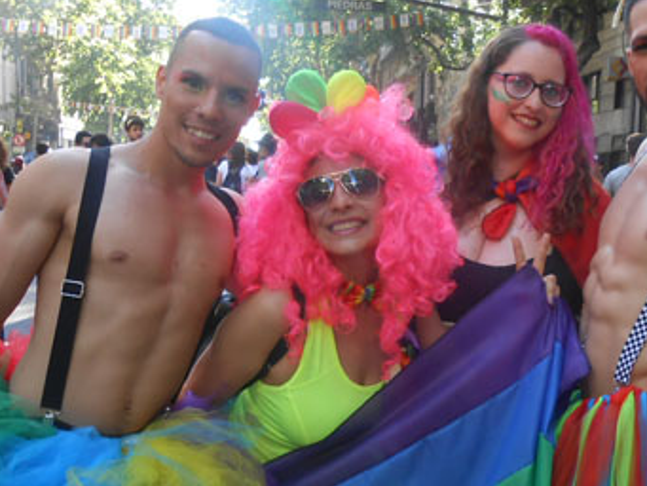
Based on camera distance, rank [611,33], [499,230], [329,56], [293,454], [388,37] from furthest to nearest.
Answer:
1. [329,56]
2. [388,37]
3. [611,33]
4. [499,230]
5. [293,454]

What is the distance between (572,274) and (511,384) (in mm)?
497

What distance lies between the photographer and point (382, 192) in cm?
252

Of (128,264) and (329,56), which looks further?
(329,56)

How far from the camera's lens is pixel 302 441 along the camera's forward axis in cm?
229

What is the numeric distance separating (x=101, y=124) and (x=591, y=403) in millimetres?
66513

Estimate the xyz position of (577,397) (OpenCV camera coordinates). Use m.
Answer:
(0.69, 0.42, 2.37)

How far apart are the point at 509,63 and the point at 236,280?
110 cm

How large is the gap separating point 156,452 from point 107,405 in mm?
326

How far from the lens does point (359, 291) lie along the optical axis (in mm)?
2423

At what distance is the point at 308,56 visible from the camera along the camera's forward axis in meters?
40.3

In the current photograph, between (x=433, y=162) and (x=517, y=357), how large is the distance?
678 mm

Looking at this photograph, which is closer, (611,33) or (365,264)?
(365,264)

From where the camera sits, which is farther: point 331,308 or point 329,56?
point 329,56

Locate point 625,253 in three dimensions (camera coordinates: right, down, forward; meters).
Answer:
(0.81, 0.03, 2.36)

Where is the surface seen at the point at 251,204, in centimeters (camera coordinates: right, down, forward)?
(-20, -11, 258)

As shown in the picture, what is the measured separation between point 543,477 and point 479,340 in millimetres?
387

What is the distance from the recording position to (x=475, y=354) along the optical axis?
232 centimetres

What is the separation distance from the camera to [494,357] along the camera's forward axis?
7.52 ft

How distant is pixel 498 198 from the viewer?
2.84 metres

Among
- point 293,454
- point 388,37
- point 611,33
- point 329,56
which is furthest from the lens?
point 329,56

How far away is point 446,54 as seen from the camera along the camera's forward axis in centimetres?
3131

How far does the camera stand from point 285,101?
257cm
